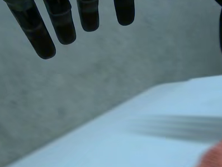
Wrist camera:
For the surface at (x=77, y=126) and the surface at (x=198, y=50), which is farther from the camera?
surface at (x=198, y=50)
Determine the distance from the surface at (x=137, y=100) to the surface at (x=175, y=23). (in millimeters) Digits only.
480
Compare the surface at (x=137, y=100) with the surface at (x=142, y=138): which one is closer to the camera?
surface at (x=142, y=138)
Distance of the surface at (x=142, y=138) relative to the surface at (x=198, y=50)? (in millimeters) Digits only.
871
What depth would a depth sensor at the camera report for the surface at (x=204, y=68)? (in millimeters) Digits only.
1176
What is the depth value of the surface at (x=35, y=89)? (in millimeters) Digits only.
667
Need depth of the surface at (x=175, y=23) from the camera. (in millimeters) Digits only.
1059
